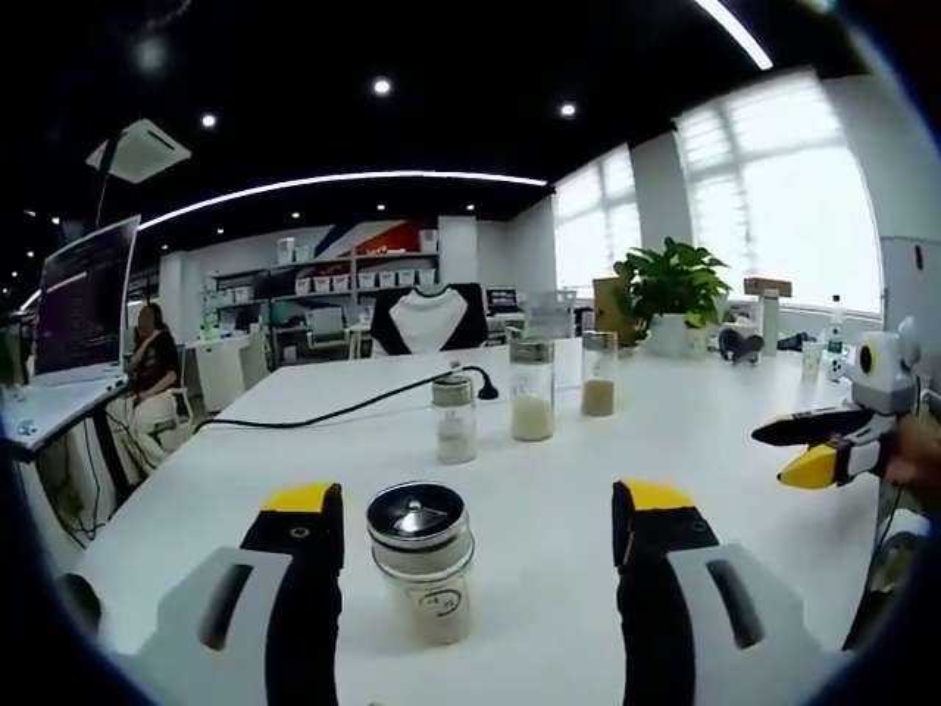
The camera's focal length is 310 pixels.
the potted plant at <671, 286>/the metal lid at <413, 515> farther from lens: potted plant
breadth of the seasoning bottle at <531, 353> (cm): 5.0
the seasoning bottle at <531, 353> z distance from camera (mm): 349
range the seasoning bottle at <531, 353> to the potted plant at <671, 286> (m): 0.677
